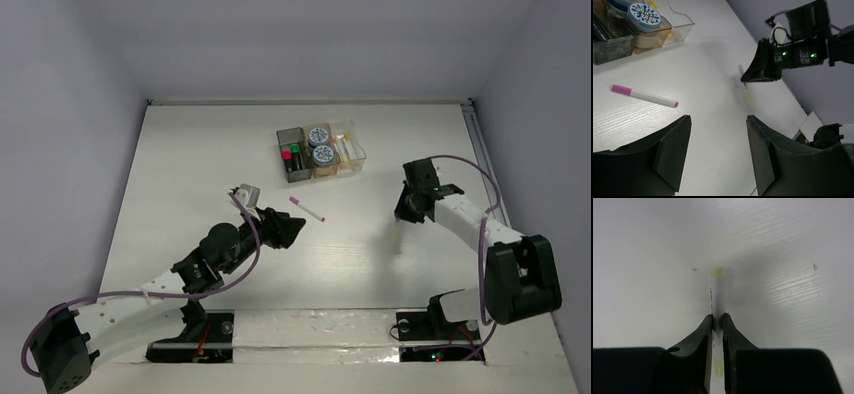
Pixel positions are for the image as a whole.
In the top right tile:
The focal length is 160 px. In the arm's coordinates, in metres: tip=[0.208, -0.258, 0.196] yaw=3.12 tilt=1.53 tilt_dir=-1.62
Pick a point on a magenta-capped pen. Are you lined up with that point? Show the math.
Magenta-capped pen: at (644, 95)
Going straight down, the gripper lands at: (662, 164)
Error right in the image ≈ -0.067 m
Error up in the image ≈ 0.117 m
Image right, in the arm's axes = (cos(yaw), sin(yaw)) = (cos(3.12), sin(3.12)) = (-1.000, 0.022)
Image up, in the arm's axes = (-sin(yaw), cos(yaw)) = (-0.022, -1.000)
Move = error right × image right + error up × image up = -0.067 × (-1.000, 0.022) + 0.117 × (-0.022, -1.000) = (0.064, -0.118) m
Goal = tip + move = (0.208, -0.258) + (0.064, -0.118) = (0.272, -0.376) m
Distance to move = √(0.064² + (-0.118)²) = 0.134 m
Lined up (within 0.02 m)? 0.134 ≥ 0.02, so no
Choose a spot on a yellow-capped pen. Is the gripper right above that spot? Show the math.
Yellow-capped pen: at (747, 92)
Going straight down, the gripper lands at: (662, 164)
Error right in the image ≈ 0.210 m
Error up in the image ≈ 0.249 m
Image right, in the arm's axes = (cos(yaw), sin(yaw)) = (cos(3.12), sin(3.12)) = (-1.000, 0.022)
Image up, in the arm's axes = (-sin(yaw), cos(yaw)) = (-0.022, -1.000)
Move = error right × image right + error up × image up = 0.210 × (-1.000, 0.022) + 0.249 × (-0.022, -1.000) = (-0.215, -0.244) m
Goal = tip + move = (0.208, -0.258) + (-0.215, -0.244) = (-0.007, -0.502) m
Distance to move = √((-0.215)² + (-0.244)²) = 0.325 m
Lined up (within 0.02 m)? 0.325 ≥ 0.02, so no
